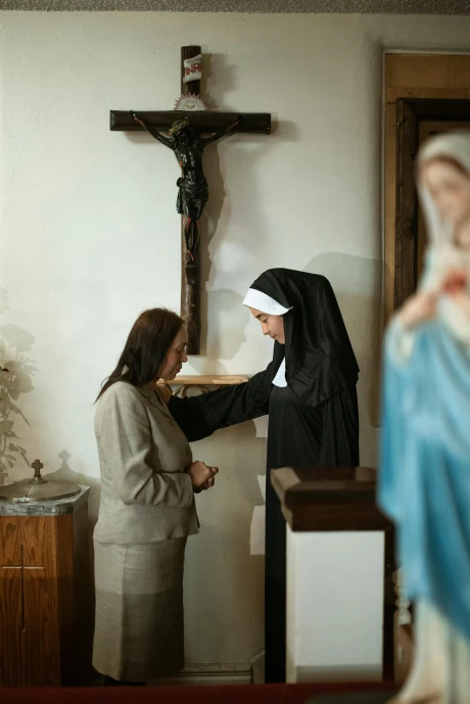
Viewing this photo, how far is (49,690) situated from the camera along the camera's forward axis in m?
1.91

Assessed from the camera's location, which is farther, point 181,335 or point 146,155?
point 146,155

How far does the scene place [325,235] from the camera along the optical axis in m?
3.68

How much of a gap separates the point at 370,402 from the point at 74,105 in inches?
82.5

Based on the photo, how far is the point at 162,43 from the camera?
3.65 m

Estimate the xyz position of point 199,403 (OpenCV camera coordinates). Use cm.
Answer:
(-16, 24, 343)

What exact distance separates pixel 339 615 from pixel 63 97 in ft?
9.34

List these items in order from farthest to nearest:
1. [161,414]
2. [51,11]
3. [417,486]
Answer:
[51,11] > [161,414] > [417,486]

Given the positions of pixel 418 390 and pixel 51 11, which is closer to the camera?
pixel 418 390

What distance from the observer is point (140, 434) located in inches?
109

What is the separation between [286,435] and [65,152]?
5.86 ft

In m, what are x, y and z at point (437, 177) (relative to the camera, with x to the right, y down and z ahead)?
(0.34, -0.29, 1.22)

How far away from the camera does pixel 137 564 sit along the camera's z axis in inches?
111

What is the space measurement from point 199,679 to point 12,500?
137 cm

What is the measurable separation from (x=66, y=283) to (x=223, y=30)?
57.9 inches

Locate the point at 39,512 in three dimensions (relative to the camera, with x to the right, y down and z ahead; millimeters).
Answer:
(-855, 701, 3216)

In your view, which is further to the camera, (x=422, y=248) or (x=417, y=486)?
(x=422, y=248)

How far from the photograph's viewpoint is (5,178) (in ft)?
12.0

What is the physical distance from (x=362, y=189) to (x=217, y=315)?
961mm

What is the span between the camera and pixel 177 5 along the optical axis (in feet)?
11.7

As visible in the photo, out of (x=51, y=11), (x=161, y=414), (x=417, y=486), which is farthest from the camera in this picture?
(x=51, y=11)

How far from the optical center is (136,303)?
369 centimetres

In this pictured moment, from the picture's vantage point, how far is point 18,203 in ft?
12.0
